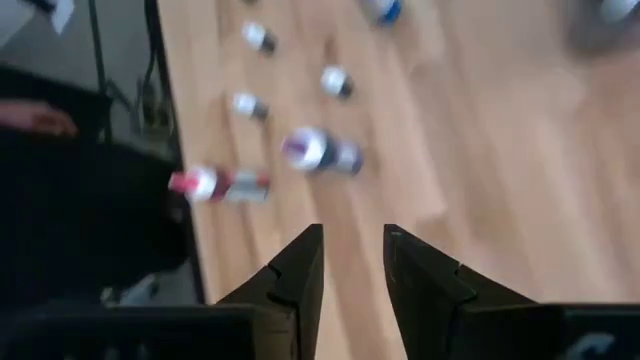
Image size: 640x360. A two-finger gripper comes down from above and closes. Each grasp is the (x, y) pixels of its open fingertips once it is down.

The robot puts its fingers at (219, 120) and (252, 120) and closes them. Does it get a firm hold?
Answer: No

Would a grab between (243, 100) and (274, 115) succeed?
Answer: Yes

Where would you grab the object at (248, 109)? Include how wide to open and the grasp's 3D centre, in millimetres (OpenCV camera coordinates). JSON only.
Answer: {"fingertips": [[247, 127], [264, 87]], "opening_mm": 50, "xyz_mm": [-81, -86, 381]}

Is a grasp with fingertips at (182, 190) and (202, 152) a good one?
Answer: No

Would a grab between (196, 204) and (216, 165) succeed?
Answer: Yes

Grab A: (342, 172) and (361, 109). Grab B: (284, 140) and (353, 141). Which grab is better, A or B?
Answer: B

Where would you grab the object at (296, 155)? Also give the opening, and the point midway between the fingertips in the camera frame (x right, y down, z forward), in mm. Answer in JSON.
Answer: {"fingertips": [[310, 182], [326, 122]], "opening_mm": 51, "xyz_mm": [-6, -24, 268]}

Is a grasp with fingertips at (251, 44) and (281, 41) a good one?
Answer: Yes

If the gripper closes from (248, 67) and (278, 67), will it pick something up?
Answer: No

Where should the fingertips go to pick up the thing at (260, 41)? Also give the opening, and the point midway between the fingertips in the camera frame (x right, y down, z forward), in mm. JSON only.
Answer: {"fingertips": [[257, 57], [274, 28]], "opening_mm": 39, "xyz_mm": [-70, -162, 379]}

